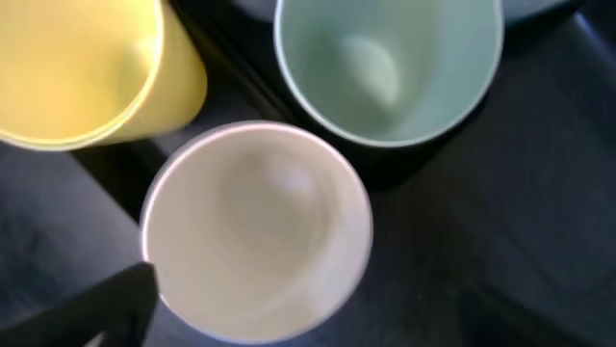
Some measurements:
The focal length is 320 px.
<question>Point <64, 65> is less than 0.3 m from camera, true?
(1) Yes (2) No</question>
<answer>(1) Yes</answer>
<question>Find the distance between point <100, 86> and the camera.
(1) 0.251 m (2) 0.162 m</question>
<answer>(2) 0.162 m</answer>
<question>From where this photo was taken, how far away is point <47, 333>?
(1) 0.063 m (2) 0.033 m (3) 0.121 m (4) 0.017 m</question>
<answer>(1) 0.063 m</answer>
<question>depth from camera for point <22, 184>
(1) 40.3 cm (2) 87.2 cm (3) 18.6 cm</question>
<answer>(3) 18.6 cm</answer>
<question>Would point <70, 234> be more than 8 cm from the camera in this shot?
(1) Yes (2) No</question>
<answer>(1) Yes</answer>
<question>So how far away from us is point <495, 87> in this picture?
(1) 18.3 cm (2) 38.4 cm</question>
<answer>(1) 18.3 cm</answer>
